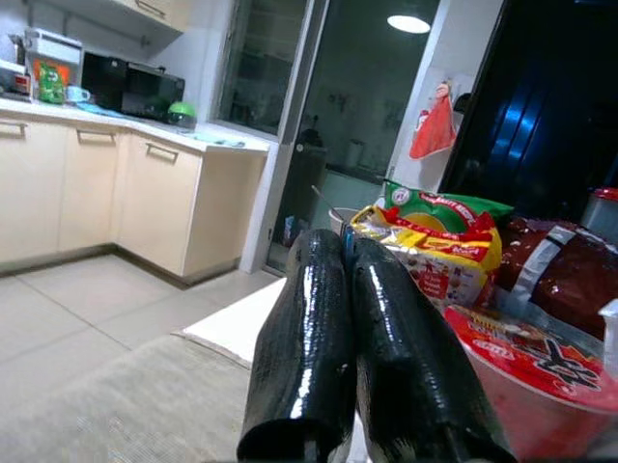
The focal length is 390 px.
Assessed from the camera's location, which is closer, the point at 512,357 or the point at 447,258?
the point at 512,357

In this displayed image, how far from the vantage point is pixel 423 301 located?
69 millimetres

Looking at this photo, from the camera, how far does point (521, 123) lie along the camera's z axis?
0.50 m

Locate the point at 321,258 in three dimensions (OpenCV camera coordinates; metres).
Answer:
(0.003, 0.006, 0.078)

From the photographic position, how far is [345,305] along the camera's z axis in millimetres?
69

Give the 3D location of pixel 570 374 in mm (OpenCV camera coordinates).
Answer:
(187, 106, 277)

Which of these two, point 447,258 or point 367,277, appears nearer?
point 367,277

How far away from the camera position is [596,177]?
0.45m

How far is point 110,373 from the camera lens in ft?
0.92

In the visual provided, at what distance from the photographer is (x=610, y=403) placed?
0.25m

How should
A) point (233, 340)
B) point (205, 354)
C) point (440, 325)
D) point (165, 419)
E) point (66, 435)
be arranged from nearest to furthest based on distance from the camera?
point (440, 325) < point (66, 435) < point (165, 419) < point (205, 354) < point (233, 340)

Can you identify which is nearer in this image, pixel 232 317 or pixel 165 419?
pixel 165 419

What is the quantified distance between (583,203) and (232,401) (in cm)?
44.9

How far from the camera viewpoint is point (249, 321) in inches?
15.88

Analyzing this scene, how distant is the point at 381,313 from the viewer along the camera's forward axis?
0.07 metres

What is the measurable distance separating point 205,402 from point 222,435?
0.03 meters

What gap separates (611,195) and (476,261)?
0.18 meters

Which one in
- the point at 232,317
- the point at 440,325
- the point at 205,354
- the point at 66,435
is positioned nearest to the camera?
the point at 440,325

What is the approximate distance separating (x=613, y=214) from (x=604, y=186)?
7.2 cm

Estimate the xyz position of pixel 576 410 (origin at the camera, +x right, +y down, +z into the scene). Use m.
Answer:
(0.171, 0.117, 0.247)

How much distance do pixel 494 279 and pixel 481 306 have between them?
3.6 centimetres

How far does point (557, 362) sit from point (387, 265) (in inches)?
11.54

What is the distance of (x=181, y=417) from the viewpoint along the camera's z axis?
26.1 centimetres
